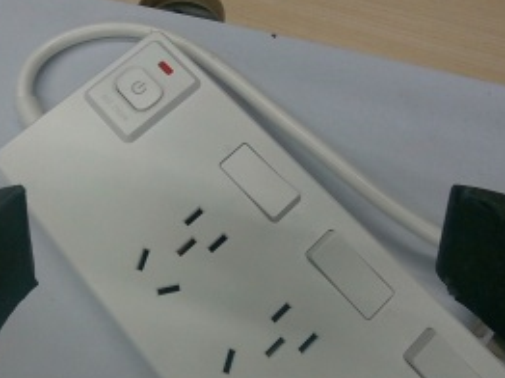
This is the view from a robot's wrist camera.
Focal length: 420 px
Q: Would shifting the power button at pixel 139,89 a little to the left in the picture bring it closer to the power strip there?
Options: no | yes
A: no
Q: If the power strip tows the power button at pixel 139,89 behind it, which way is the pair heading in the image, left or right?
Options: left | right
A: right
